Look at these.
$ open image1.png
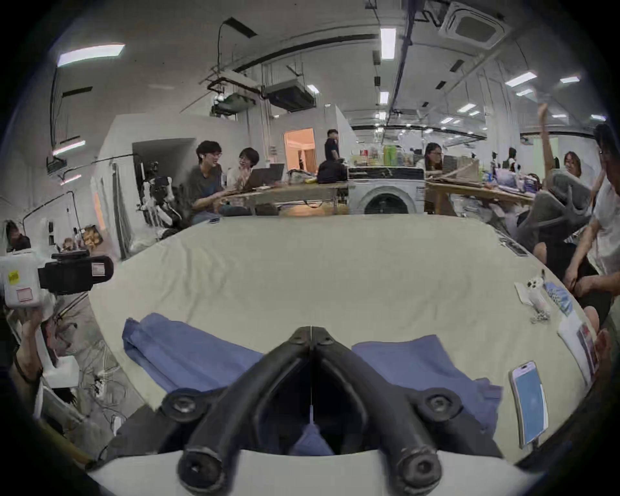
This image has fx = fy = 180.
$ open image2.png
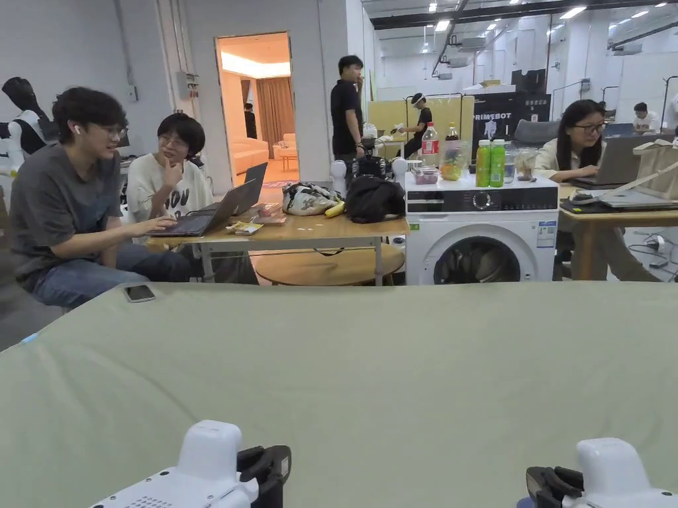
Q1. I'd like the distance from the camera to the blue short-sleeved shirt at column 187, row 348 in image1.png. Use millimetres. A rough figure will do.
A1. ~265 millimeters

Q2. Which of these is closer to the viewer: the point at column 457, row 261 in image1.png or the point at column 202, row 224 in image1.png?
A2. the point at column 457, row 261 in image1.png

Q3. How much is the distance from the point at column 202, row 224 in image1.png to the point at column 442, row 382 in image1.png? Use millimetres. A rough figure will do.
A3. ~1493 millimeters

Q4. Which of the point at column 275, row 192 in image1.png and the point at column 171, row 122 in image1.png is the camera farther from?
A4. the point at column 171, row 122 in image1.png

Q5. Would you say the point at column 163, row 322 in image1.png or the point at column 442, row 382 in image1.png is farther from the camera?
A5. the point at column 163, row 322 in image1.png

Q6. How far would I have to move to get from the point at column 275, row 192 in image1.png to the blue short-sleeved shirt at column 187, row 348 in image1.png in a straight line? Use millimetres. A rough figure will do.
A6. ~1185 millimeters

